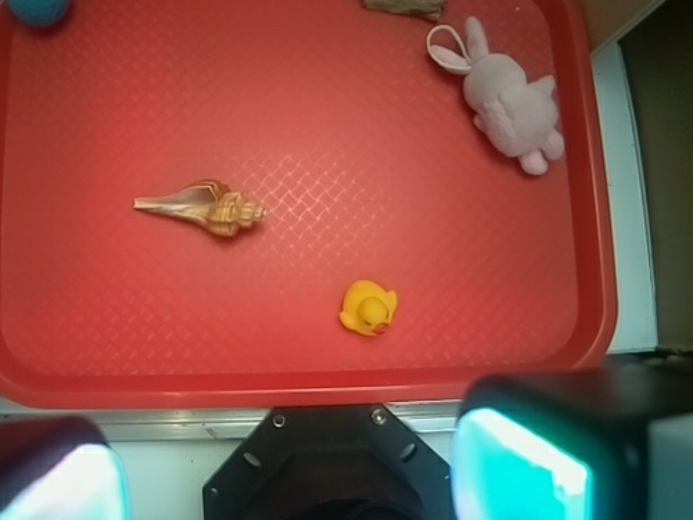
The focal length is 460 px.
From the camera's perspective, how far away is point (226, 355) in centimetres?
28.2

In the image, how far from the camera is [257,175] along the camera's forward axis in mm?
297

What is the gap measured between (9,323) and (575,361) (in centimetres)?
36.4

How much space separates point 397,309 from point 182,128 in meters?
0.184

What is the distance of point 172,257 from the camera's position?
0.284 m

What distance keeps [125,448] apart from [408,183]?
0.250 metres

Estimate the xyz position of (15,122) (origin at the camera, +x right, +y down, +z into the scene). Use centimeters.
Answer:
(-22.1, -9.4, 28.0)

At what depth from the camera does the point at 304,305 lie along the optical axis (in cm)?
29.1

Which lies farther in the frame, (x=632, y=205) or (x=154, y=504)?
(x=632, y=205)

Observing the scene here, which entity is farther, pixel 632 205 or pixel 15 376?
pixel 632 205

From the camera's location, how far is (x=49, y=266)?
273 millimetres

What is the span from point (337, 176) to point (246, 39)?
0.114 metres

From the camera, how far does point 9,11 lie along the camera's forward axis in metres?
0.282

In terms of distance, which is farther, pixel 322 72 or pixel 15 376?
pixel 322 72

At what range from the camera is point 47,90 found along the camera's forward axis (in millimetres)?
286

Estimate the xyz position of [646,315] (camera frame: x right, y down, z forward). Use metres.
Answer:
(0.207, 0.038, 0.323)

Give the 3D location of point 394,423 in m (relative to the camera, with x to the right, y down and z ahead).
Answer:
(0.030, 0.099, 0.276)

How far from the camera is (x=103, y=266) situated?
0.278 meters

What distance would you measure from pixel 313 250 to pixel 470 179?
0.114 m

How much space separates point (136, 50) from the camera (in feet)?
0.975

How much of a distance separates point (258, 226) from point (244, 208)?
0.028m
